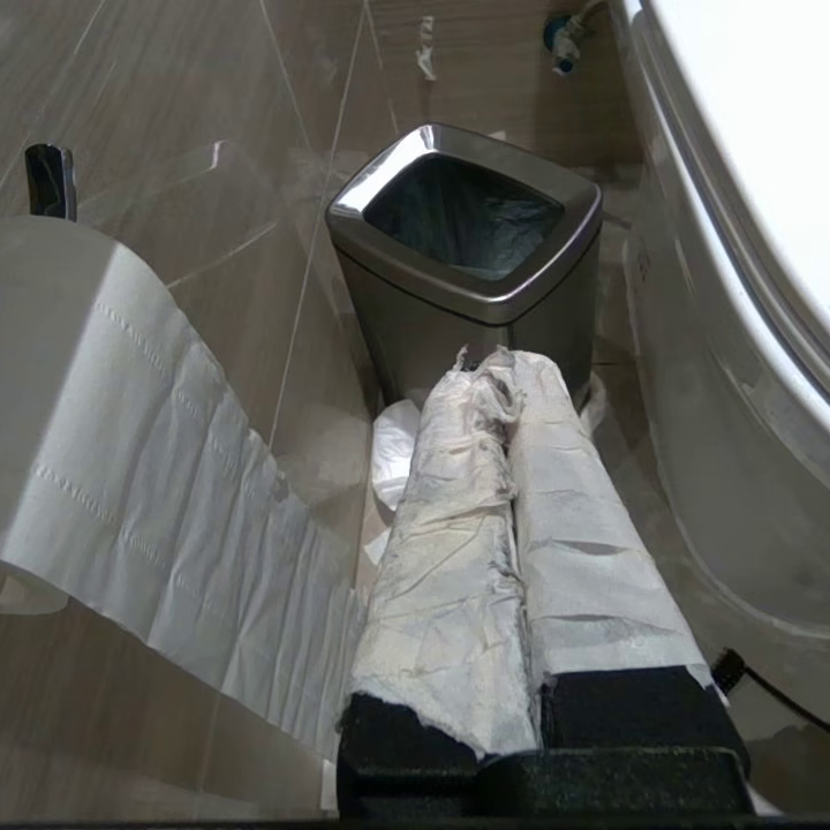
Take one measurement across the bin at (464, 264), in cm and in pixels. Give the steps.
Physical size ≈ 23.7 cm
Endpoints: (341, 264), (596, 266)
Size in the image = sqrt((596 - 341)^2 + (266 - 264)^2) = 255 px
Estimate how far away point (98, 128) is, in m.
0.352
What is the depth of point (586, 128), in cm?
107.6
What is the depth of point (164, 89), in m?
0.418
